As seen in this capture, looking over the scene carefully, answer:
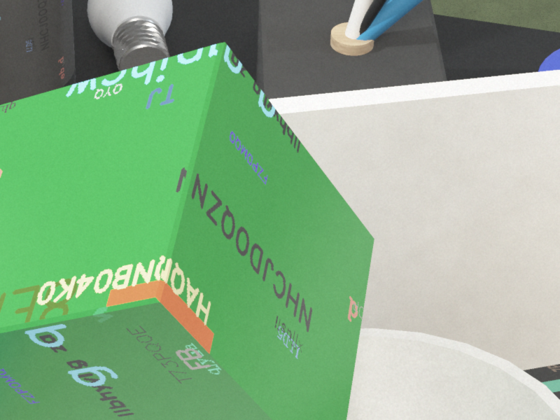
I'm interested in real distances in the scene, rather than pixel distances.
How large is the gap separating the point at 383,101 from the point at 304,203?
11.7 cm

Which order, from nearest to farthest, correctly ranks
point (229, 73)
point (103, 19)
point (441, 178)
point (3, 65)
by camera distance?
point (229, 73), point (441, 178), point (3, 65), point (103, 19)

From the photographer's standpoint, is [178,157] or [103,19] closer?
[178,157]

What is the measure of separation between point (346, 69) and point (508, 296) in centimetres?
16.0

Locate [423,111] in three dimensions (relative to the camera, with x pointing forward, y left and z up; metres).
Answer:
(0.477, -0.043, 0.030)

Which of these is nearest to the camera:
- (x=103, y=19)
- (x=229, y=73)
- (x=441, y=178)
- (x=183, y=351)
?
(x=183, y=351)

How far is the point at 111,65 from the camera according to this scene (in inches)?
31.06

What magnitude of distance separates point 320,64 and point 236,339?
34.9 cm

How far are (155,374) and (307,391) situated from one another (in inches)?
1.56

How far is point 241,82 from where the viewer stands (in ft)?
1.139

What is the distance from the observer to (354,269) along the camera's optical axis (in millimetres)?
379

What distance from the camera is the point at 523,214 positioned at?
0.513m

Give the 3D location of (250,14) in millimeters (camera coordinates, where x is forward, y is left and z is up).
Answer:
(832, 15, 104)

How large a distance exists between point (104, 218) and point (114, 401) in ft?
0.132

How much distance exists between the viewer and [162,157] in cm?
32.9

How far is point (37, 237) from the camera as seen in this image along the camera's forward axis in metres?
0.333

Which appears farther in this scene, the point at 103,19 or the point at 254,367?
the point at 103,19

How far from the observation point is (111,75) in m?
0.357

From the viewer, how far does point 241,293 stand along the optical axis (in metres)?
0.330

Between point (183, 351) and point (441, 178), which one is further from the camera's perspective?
point (441, 178)

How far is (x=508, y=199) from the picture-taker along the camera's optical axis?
1.665 ft

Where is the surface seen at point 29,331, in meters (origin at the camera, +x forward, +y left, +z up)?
(0.318, 0.051, -0.025)

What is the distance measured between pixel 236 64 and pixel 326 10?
355 millimetres
